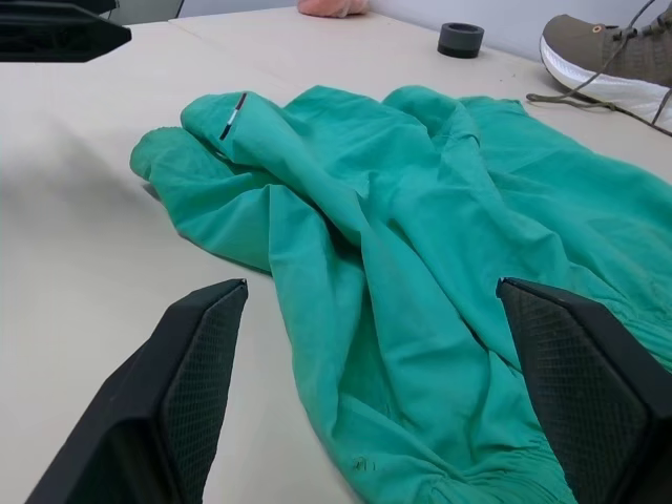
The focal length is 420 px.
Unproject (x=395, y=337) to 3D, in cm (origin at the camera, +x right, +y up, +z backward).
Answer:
(2.9, -3.9, -18.8)

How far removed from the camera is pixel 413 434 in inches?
6.37

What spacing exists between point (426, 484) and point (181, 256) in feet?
0.585

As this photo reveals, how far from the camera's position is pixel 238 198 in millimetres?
253

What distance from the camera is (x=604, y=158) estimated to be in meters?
0.304

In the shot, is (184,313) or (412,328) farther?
(412,328)

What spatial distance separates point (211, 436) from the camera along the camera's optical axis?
0.077 metres

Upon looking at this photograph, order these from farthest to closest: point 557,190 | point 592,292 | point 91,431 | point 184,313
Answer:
point 557,190 → point 592,292 → point 184,313 → point 91,431

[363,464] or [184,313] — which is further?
[363,464]

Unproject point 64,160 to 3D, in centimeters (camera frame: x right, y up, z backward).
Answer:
(-20.8, 7.2, -32.0)

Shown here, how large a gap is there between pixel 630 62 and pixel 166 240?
0.506 m

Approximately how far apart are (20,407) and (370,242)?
0.170 m

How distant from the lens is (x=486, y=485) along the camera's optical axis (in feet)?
0.477

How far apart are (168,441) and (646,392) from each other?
69 mm

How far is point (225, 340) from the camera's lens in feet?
0.283

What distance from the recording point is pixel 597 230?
0.852 ft

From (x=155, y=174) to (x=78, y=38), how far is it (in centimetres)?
8.4

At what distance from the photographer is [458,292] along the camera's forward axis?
0.215 metres

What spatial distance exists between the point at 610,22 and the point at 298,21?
0.464 m

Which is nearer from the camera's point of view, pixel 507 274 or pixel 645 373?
pixel 645 373

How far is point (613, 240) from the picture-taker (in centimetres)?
25.5

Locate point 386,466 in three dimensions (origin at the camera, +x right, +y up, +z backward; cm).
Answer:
(2.0, -7.7, -14.8)

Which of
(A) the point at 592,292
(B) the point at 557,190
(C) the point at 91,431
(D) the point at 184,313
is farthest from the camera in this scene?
(B) the point at 557,190
